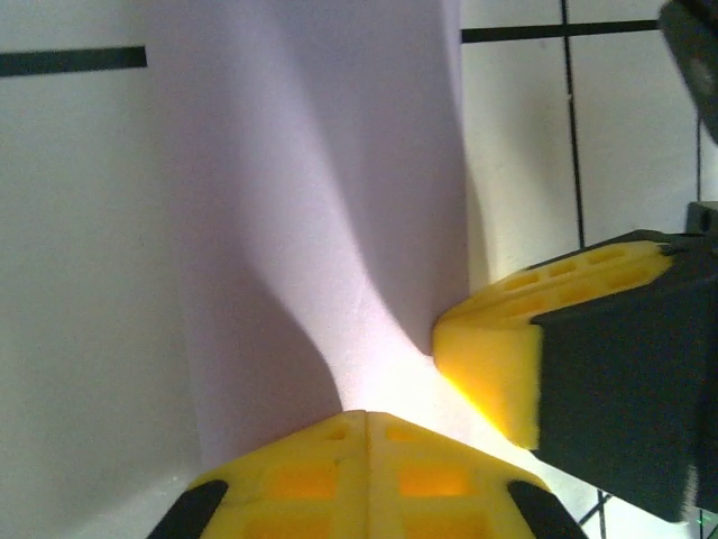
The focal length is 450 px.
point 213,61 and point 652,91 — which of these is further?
point 652,91

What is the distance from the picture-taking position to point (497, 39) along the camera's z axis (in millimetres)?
135

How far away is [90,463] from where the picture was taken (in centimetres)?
9.0

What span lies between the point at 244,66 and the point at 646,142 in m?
0.175

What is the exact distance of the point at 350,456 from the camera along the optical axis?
0.072 m

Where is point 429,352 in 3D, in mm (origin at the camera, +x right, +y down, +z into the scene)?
(22, 24, 135)

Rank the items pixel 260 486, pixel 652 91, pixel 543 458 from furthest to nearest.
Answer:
1. pixel 652 91
2. pixel 543 458
3. pixel 260 486

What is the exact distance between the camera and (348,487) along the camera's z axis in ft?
0.208

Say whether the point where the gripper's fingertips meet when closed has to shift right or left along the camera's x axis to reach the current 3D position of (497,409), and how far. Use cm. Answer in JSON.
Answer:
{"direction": "right", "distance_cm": 3.5}

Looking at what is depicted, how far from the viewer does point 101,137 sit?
84 mm

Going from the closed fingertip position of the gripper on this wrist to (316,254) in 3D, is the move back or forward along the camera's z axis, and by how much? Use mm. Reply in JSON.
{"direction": "forward", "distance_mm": 18}

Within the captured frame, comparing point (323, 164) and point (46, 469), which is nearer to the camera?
point (46, 469)

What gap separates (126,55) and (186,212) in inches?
1.25

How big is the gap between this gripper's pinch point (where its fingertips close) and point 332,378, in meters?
0.026

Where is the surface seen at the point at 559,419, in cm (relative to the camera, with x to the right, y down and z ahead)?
(4.7, 3.4, 10.3)

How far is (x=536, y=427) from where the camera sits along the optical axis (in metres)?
0.106

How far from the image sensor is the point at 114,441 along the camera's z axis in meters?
0.092

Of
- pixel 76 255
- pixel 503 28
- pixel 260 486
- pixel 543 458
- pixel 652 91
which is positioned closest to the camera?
pixel 260 486

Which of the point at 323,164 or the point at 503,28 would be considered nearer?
the point at 323,164

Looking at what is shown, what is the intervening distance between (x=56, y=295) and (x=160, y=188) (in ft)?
0.093

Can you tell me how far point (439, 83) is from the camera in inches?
4.94

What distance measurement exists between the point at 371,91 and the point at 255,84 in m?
0.031

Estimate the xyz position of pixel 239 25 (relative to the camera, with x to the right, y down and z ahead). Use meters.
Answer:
(-0.025, -0.053, 0.095)

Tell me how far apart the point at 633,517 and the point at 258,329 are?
0.227 m

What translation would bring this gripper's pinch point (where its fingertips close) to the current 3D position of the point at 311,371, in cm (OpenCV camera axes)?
(-1.3, -0.9, 2.0)

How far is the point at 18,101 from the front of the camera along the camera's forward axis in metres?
0.077
